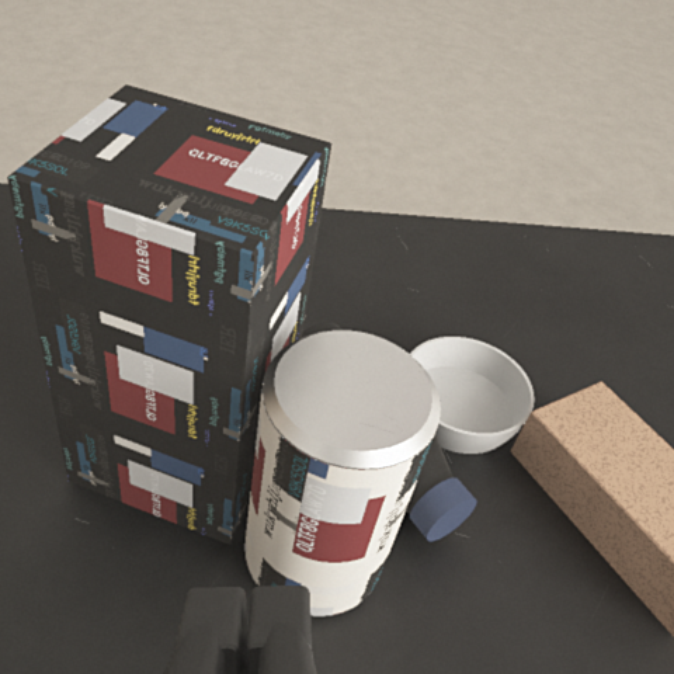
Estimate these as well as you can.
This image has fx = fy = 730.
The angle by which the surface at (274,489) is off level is 90 deg.
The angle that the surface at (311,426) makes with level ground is 1 deg.
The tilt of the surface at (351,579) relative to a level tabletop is 90 deg.
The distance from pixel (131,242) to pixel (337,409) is 0.091 m.
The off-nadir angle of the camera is 46 deg.
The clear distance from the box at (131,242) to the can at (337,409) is 0.005 m.
